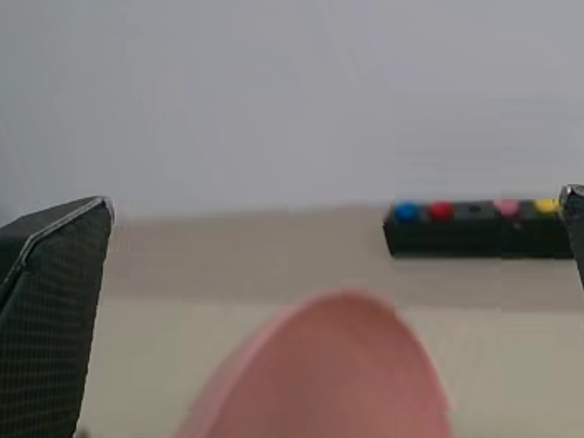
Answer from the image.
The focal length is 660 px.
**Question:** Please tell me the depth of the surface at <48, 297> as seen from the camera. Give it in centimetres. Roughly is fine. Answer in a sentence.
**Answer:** The camera sees the surface at <48, 297> at a depth of 7 cm.

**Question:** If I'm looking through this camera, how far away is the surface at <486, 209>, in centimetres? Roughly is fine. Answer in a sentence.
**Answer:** Along the camera's viewing axis, the surface at <486, 209> is 59 cm out.

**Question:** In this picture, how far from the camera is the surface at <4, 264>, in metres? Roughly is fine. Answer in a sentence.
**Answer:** Seen from the camera, the surface at <4, 264> lies at a depth of 0.07 m.

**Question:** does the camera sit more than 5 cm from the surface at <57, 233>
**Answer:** yes

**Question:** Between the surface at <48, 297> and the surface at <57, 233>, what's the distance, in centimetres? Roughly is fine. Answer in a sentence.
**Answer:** The surface at <48, 297> and the surface at <57, 233> sit about 1 cm from each other.

